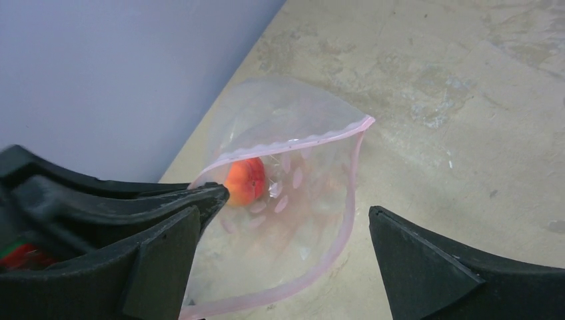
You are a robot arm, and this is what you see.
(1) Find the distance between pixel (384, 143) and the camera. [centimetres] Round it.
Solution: 39 centimeters.
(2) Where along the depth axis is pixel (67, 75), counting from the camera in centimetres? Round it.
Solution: 42 centimeters.
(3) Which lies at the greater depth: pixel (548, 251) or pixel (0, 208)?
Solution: Pixel (548, 251).
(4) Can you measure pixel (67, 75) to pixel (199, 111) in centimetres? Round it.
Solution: 23 centimeters.
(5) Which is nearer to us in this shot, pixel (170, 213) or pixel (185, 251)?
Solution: Pixel (185, 251).
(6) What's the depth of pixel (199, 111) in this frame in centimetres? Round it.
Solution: 60 centimeters.
